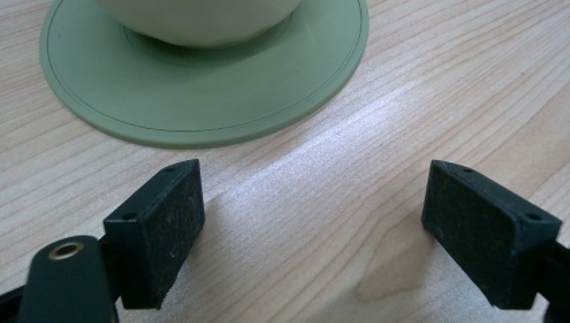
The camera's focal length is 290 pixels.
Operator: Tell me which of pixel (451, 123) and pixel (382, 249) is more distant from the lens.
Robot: pixel (451, 123)
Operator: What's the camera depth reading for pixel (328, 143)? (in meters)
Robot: 0.116 meters
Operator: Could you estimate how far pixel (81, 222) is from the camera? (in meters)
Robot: 0.101 meters
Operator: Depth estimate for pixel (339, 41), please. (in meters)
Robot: 0.137 meters
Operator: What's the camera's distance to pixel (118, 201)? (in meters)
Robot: 0.105 meters
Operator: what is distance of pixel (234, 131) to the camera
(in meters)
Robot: 0.114 meters
